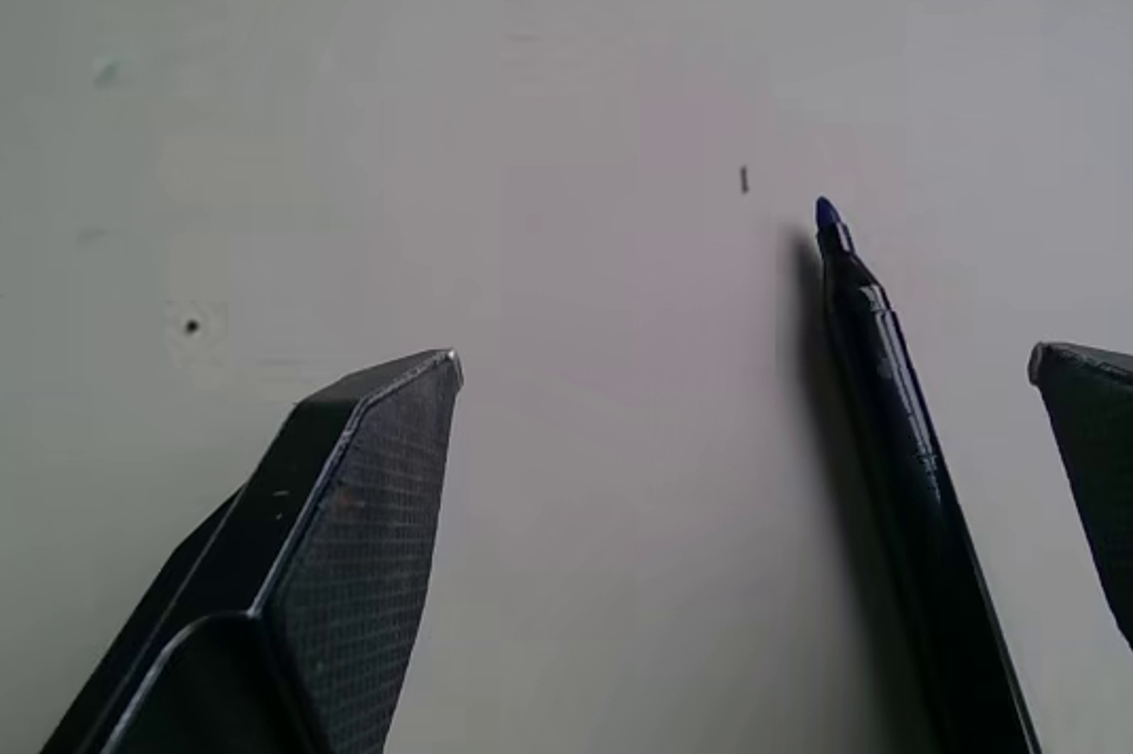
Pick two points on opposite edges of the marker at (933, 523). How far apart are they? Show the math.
Actual size ≈ 1.1 cm
Edge pixels: (883, 540), (961, 514)
Apparent size = √((961 - 883)² + (540 - 514)²) = 82 px
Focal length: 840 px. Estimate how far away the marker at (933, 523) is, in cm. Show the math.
Distance = focal length × actual size / apparent size = 840 × 1.1 / 82 = 11.3 cm
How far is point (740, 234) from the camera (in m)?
0.14
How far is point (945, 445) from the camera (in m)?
0.12
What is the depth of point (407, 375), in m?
0.09
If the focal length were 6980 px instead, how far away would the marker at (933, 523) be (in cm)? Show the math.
Distance = focal length × actual size / apparent size = 6980 × 1.1 / 82 = 93.6 cm
